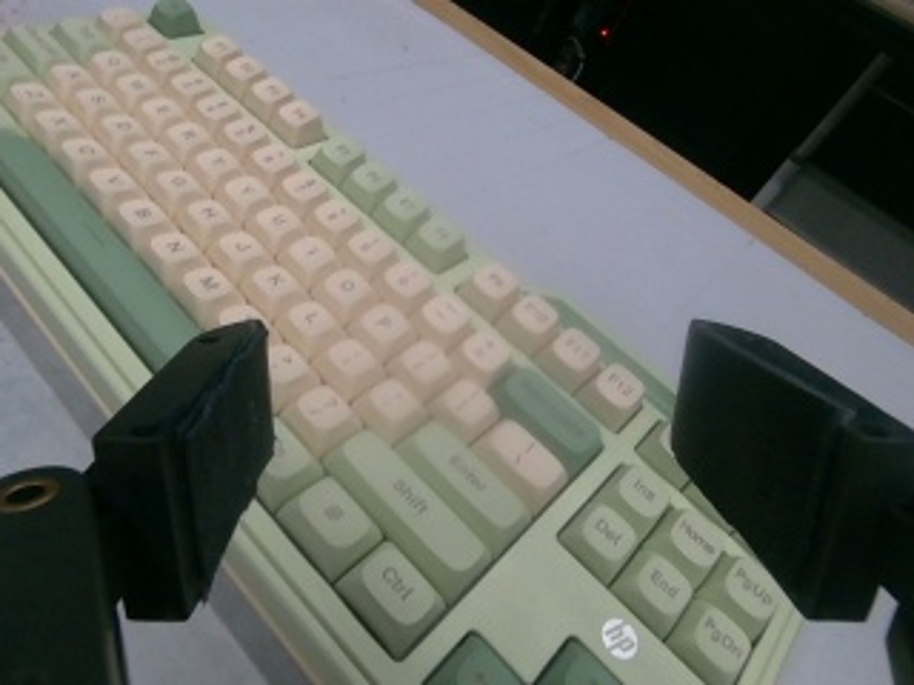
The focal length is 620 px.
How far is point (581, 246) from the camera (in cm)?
33.0
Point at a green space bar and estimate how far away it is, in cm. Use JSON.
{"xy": [121, 283], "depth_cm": 18.6}
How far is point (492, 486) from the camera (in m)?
0.174
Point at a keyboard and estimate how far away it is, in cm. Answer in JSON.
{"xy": [481, 540], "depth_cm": 16.2}
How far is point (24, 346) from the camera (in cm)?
19.3
